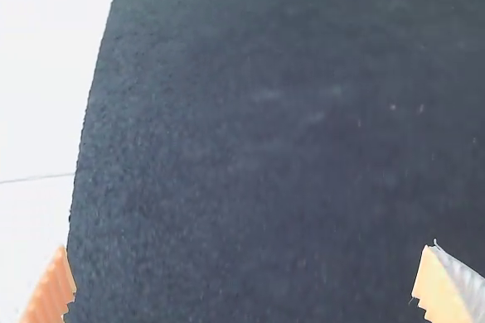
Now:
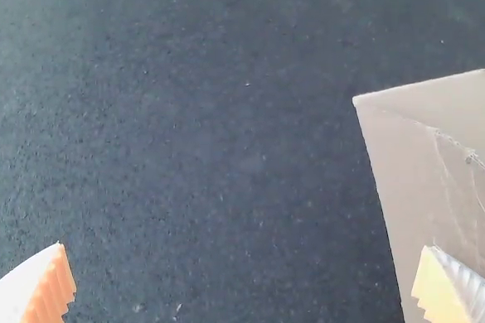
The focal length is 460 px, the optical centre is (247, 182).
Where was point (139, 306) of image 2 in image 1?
[394, 105]
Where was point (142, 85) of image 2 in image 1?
out of view
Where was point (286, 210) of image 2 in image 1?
[480, 70]
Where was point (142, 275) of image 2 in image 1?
[397, 88]
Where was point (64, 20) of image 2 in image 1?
out of view
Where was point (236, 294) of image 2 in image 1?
[456, 107]
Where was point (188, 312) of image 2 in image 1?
[427, 113]
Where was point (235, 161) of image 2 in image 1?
[450, 41]
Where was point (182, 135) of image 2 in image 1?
[418, 22]
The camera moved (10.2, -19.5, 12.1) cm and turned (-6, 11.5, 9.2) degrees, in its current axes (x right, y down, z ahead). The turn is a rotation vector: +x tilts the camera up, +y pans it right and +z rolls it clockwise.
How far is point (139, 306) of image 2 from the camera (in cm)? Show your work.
Same point in image 1: (394, 105)
Lens distortion: too large to triangulate
Depth ≈ 26.2 cm
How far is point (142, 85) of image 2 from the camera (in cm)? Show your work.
Same point in image 1: out of view, so can't triangulate
Depth ≈ 30.6 cm
